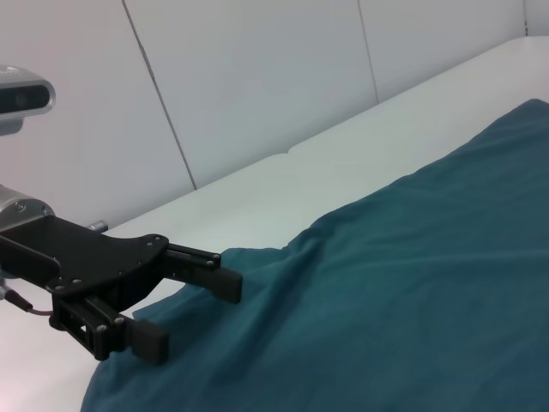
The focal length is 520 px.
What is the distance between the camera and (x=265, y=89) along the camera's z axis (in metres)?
0.849

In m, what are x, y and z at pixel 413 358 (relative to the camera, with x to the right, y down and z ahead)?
(0.092, 0.104, 0.360)

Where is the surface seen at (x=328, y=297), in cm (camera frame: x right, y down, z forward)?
(4.2, 7.7, 44.3)

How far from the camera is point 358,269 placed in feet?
1.549

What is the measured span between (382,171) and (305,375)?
14.14 inches

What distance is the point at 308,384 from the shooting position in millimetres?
366

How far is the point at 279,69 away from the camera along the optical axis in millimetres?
851

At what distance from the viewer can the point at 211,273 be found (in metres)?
0.398

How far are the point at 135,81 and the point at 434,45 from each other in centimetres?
56.3

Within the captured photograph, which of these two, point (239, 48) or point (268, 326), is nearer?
point (268, 326)

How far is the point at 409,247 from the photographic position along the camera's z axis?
0.484 metres

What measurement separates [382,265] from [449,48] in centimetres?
68.1

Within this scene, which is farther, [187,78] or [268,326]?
[187,78]

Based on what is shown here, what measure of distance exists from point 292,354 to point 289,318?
4.5 cm

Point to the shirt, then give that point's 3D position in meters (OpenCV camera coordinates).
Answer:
(412, 301), at (0.105, 0.075, 0.414)

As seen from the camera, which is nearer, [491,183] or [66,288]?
[66,288]

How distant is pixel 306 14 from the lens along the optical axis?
0.846 metres

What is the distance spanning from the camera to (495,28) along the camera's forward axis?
3.407 ft
